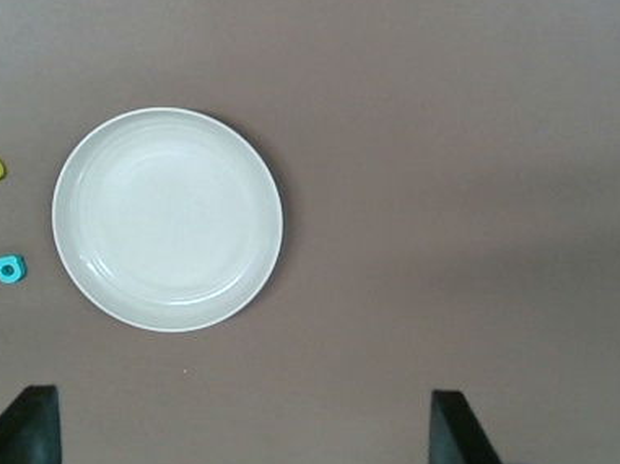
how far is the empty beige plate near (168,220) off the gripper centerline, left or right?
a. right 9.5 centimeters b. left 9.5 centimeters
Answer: b
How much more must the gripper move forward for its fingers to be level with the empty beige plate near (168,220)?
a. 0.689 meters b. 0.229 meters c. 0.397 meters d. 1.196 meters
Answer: c
